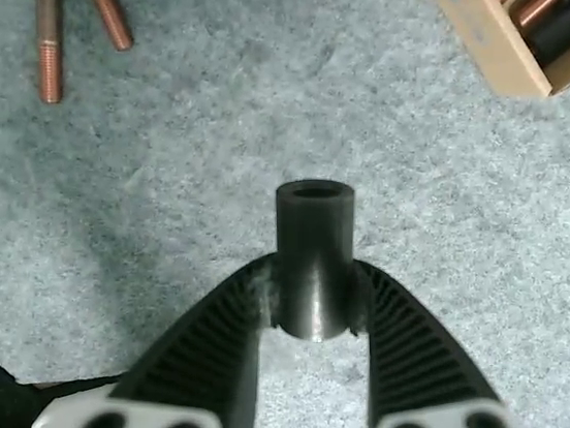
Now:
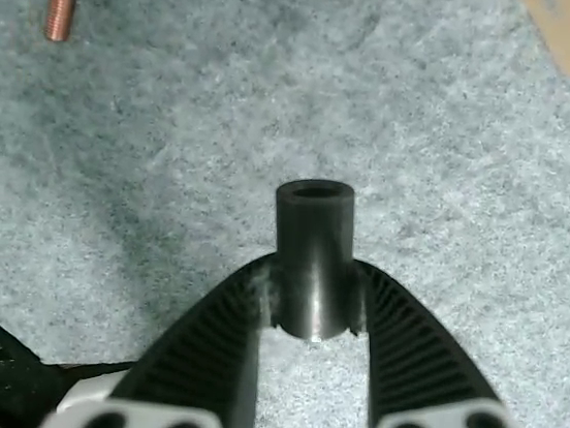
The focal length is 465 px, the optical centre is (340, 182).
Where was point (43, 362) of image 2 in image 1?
[19, 382]
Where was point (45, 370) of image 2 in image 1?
[20, 390]
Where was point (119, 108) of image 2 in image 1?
[98, 132]
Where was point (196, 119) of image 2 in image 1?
[170, 141]
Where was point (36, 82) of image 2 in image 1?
[20, 110]
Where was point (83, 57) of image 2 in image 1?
[66, 87]
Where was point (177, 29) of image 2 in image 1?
[152, 61]
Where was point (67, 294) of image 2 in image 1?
[44, 312]
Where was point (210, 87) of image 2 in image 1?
[182, 112]
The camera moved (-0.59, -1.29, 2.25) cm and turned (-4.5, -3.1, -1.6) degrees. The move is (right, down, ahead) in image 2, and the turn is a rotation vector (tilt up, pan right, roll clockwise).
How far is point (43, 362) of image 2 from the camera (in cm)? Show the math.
Same point in image 1: (19, 382)
Lens distortion: small
With the camera's turn undone = (19, 382) rotated by (4.5, 3.1, 1.6) degrees = (59, 326)
Parallax in y = 326 - 362 = -36 px
Pixels from centre = 326 - 182 = 144 px
Depth = (focal length * move down - pixels from centre * move ahead) / parallax = (465 * (-1.29) - 144 * 2.25) / (-36) = (-599.85 - 324) / (-36) = -923.85 / (-36) = 25.7 cm
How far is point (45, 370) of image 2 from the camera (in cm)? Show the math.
Same point in image 1: (20, 390)
Lens distortion: small
With the camera's turn undone = (20, 390) rotated by (4.5, 3.1, 1.6) degrees = (60, 333)
Parallax in y = 333 - 370 = -37 px
Pixels from centre = 333 - 182 = 151 px
Depth = (focal length * move down - pixels from centre * move ahead) / parallax = (465 * (-1.29) - 151 * 2.25) / (-37) = (-599.85 - 339.75) / (-37) = -939.6 / (-37) = 25.4 cm
